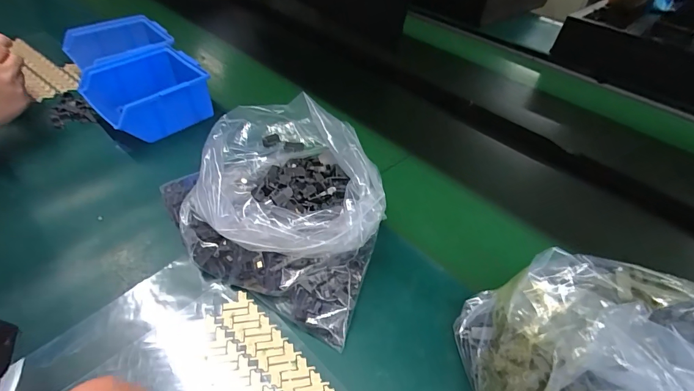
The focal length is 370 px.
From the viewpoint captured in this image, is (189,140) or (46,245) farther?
(189,140)

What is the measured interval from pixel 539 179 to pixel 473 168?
0.307 feet

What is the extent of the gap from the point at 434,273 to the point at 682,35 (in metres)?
0.966

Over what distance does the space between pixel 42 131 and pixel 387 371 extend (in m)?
0.519

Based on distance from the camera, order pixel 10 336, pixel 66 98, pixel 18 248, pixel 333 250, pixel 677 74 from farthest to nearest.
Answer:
pixel 677 74 > pixel 66 98 > pixel 18 248 > pixel 333 250 > pixel 10 336

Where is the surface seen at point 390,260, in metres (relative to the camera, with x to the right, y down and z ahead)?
(0.044, 0.066, 0.380)

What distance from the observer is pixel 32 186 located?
42.0 cm

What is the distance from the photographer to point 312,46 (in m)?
0.823

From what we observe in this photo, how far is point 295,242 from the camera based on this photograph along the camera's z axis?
11.68 inches

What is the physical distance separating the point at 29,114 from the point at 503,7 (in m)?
1.092

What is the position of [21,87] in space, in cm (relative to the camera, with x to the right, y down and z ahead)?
(-37.7, -12.5, 43.1)

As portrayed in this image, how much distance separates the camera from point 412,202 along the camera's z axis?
0.450 meters

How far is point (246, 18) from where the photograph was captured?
832 mm

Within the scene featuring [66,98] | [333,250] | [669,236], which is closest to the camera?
[333,250]

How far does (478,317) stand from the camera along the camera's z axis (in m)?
0.308

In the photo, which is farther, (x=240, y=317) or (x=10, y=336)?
(x=240, y=317)

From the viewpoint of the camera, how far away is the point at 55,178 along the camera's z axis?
43.3 centimetres

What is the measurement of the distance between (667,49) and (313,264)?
0.802m

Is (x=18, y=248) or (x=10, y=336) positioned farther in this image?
(x=18, y=248)

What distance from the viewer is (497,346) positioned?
10.61 inches

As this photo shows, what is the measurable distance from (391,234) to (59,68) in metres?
0.586

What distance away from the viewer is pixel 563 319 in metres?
0.249

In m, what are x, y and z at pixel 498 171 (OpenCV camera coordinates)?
(0.231, -0.036, 0.566)
